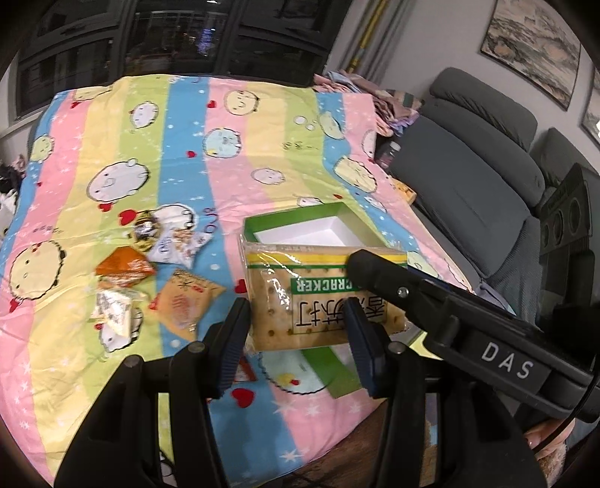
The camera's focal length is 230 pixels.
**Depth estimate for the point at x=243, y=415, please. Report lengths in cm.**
Somewhere near 20.1 centimeters.

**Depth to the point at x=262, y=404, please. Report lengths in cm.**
21.6 centimeters.

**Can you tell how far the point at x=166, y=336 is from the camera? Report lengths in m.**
Somewhere near 0.239 meters.

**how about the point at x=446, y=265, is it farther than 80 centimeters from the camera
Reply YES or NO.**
NO

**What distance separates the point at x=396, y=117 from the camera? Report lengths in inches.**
I'd estimate 28.6 inches.

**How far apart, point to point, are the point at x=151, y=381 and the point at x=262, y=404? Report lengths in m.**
It comes to 0.206 meters.

